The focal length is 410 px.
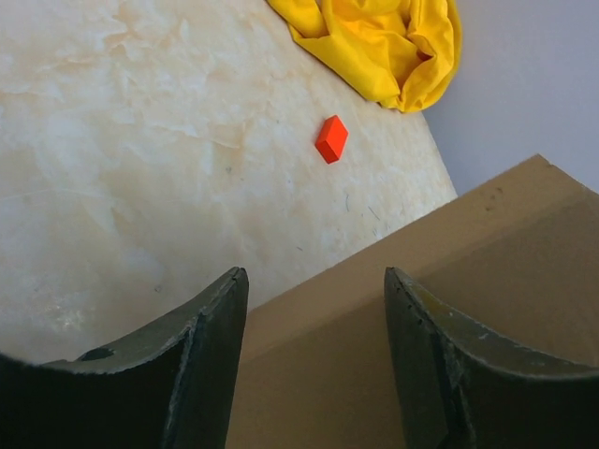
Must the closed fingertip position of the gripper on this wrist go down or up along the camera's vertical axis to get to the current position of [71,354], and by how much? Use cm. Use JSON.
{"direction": "down", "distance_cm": 3.4}

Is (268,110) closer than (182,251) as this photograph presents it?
No

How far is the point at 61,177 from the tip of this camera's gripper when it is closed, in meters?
0.13

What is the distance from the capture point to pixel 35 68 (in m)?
0.19

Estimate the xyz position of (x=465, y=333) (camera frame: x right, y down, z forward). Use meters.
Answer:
(0.035, 0.023, 0.083)

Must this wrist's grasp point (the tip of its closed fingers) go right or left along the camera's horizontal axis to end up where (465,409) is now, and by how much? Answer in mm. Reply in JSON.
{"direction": "right", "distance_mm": 22}

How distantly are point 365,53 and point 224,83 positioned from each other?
0.24 metres

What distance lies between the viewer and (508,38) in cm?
69.6

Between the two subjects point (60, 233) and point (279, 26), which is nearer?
point (60, 233)

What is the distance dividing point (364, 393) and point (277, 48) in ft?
1.06

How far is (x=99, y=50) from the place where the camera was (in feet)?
0.73

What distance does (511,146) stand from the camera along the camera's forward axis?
0.76 meters

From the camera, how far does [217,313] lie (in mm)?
106

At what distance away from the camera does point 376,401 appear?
148 mm

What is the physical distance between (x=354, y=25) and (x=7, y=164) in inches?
18.55

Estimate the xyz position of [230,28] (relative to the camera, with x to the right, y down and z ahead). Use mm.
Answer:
(-55, -158, 327)

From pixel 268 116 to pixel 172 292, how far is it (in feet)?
0.58

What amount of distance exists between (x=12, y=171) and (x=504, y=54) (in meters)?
0.78

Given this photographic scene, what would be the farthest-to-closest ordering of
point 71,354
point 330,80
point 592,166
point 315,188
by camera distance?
1. point 592,166
2. point 330,80
3. point 315,188
4. point 71,354

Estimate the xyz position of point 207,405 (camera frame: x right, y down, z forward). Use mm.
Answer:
(-22, 43, 97)

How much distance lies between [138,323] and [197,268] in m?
0.05

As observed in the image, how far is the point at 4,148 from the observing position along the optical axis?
0.17 m

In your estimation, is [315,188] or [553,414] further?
[315,188]

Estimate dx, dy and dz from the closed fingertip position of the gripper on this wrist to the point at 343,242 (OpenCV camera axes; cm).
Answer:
(3.4, -0.3, 22.0)

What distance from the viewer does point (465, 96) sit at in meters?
0.76

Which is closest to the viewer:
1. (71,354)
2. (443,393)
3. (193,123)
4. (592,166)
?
(443,393)

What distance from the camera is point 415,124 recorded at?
0.67 metres
